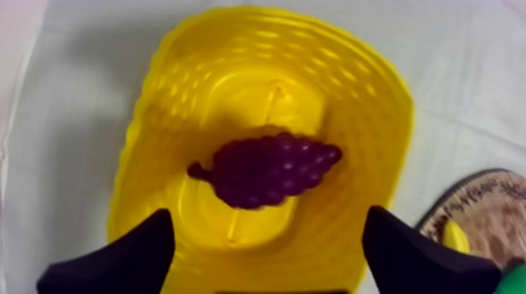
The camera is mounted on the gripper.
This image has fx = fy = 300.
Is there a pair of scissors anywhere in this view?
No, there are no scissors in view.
Length of the grapes at (266, 170) in m? Digits only.
0.130
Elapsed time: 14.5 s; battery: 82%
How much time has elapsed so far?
14.5 s
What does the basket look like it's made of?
It looks like it's made of plastic.
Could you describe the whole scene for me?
A yellow basket holding a purple bunch of toy-like grapes sits on a pale cloth. Two dark gripper fingers reach in from the bottom of the view. At the right edge is a brown, rounded, wood-like piece with something yellow on it, and a bit of something green is below.
Between the basket at (383, 102) and the grapes at (266, 170), what's the distance in m? Digits only.
0.113
Does the grapes at (266, 170) surpass 0.11 metres in width?
No
